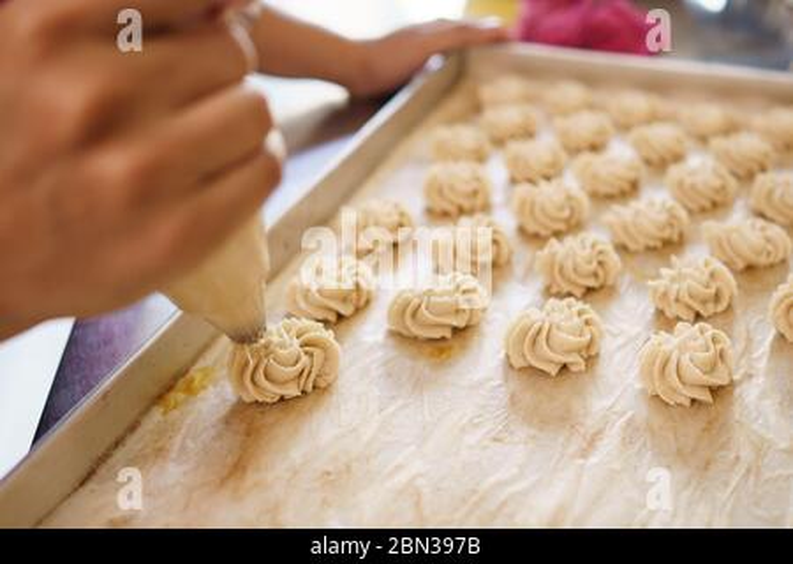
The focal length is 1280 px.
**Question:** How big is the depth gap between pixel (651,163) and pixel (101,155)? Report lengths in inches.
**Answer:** Approximately 12.1in.

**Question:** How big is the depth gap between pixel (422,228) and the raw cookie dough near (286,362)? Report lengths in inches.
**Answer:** Approximately 4.4in.

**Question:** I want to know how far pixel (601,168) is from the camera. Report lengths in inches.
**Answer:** Approximately 24.8in.

